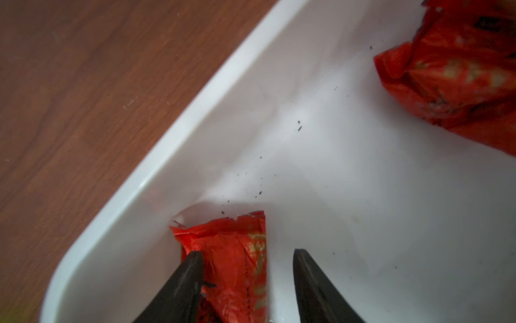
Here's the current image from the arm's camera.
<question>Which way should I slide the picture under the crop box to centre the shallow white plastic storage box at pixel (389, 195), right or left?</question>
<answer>left</answer>
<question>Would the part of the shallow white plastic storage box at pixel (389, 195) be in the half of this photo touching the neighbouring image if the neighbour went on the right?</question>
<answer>yes</answer>
